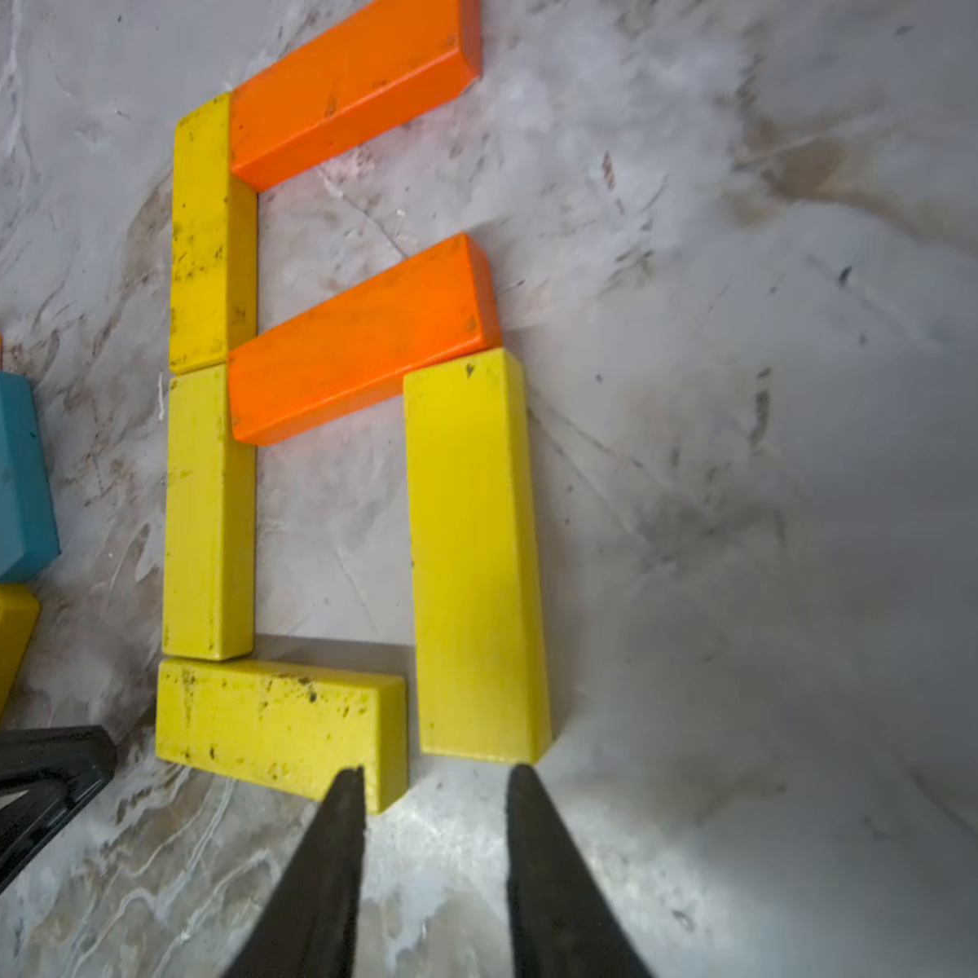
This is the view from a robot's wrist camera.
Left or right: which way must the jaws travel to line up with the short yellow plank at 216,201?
Left.
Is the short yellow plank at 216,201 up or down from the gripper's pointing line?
Up.
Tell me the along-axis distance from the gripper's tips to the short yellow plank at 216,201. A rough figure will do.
~146 millimeters.
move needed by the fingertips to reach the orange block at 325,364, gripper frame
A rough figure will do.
Left 33 millimeters / up 46 millimeters / forward 93 millimeters.
